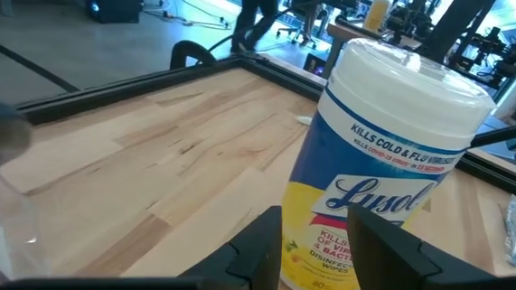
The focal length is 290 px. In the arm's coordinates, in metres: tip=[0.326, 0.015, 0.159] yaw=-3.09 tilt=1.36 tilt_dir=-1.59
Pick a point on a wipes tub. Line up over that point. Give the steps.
Wipes tub: at (379, 172)
Where the gripper would land: below the picture
Error right in the picture ≈ 0.053 m
Error up in the picture ≈ 0.071 m
Picture right, in the arm's axes = (cos(yaw), sin(yaw)) = (cos(-3.09), sin(-3.09)) = (-0.999, -0.052)
Picture up, in the arm's axes = (-sin(yaw), cos(yaw)) = (0.052, -0.999)
Move = error right * picture right + error up * picture up = 0.053 * (-0.999, -0.052) + 0.071 * (0.052, -0.999) = (-0.049, -0.074) m
Target = tip + move = (0.326, 0.015) + (-0.049, -0.074) = (0.277, -0.059) m
Length of the move = sqrt((-0.049)^2 + (-0.074)^2) = 0.089 m
Lined up to begin with (within 0.02 m)? 0.089 >= 0.02, so no
